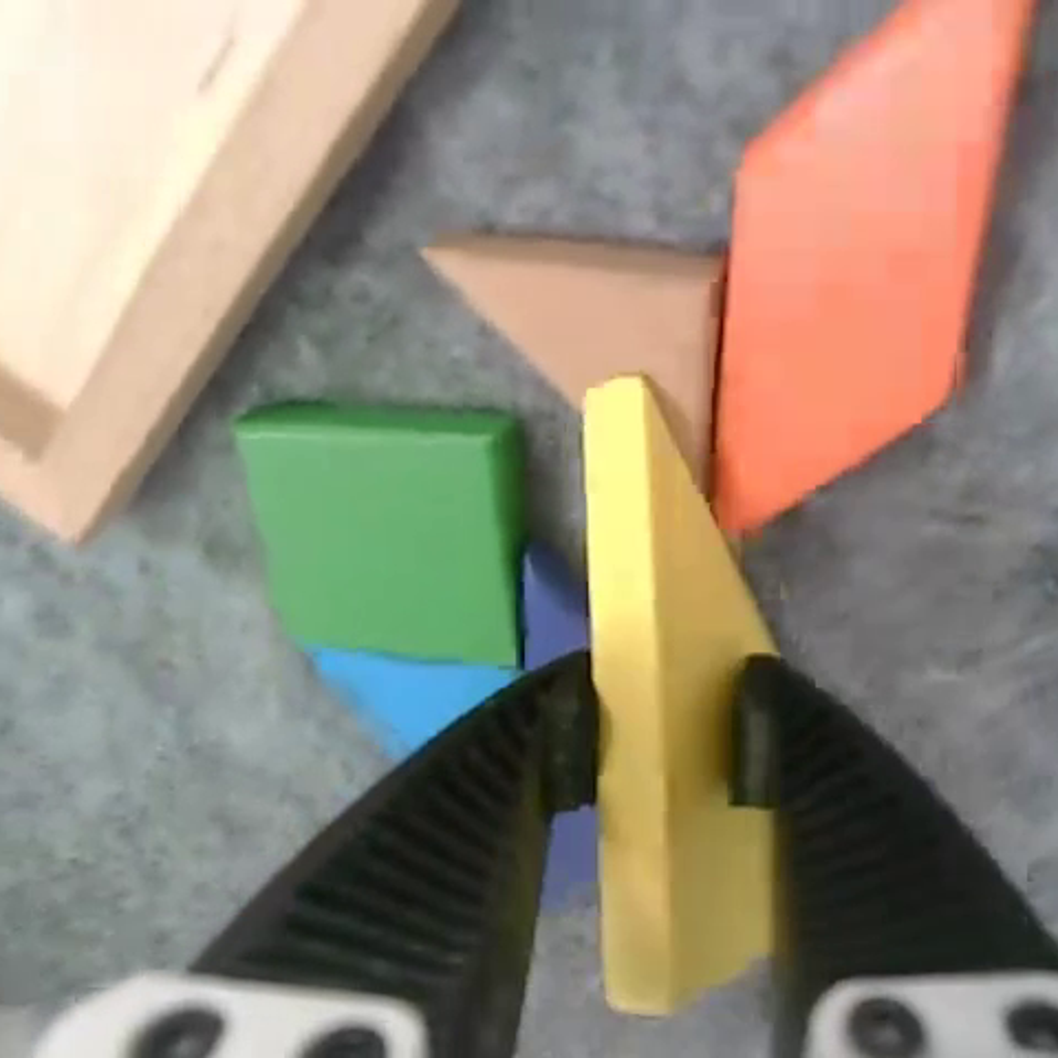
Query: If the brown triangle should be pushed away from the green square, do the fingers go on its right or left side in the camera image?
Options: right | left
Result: left
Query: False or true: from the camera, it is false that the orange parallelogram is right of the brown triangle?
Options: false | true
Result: false
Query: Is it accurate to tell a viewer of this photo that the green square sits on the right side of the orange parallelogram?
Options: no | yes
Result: no
